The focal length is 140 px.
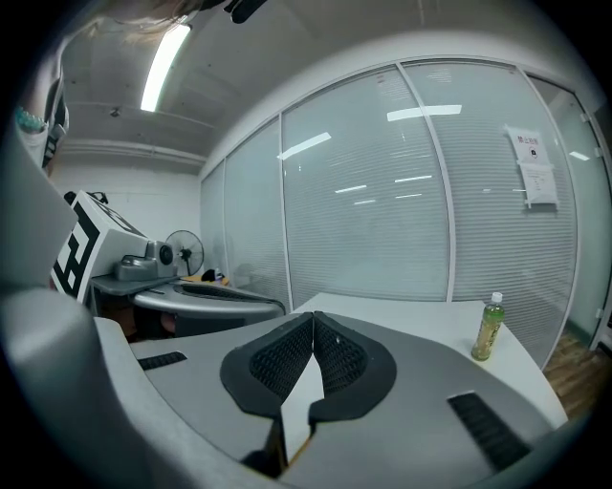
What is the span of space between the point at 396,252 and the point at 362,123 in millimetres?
832

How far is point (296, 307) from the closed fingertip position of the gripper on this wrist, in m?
1.098

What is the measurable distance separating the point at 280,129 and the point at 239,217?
3.196 ft

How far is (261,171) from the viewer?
124.6cm

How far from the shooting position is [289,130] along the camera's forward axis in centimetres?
105.5

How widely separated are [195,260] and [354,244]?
2447 millimetres

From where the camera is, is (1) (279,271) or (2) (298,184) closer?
(2) (298,184)

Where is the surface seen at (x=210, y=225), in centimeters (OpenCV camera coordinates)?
(-150.3, -26.9, 195.0)

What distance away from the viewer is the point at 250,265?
140.8cm

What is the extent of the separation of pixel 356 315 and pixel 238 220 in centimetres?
144.1

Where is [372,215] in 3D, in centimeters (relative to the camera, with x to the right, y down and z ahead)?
(35.8, -15.9, 77.0)

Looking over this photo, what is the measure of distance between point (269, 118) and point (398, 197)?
1421 millimetres

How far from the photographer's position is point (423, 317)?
0.497 meters

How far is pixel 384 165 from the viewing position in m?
0.707

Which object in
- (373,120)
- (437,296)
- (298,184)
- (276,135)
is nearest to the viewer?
(437,296)

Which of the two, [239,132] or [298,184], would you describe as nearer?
[298,184]

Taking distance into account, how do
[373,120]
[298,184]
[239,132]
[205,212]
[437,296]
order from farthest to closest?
1. [205,212]
2. [239,132]
3. [298,184]
4. [373,120]
5. [437,296]

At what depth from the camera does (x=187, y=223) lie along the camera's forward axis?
2.157 m

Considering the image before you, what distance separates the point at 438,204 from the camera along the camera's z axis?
0.576 metres

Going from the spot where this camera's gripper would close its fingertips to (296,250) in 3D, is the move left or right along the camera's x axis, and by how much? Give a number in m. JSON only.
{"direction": "left", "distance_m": 0.085}

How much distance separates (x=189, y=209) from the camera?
2.181 meters

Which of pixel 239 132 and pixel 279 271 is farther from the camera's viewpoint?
pixel 239 132

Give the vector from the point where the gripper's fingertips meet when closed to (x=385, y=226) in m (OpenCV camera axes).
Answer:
(0.427, -0.144, 0.628)

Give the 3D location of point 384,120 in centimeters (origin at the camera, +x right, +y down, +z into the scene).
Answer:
(46.3, -75.3, 66.4)

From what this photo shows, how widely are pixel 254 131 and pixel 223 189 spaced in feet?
2.765

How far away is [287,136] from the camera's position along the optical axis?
42.04 inches

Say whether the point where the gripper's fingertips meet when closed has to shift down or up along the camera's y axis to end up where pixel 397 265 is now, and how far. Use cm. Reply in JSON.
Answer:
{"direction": "down", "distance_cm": 6.5}
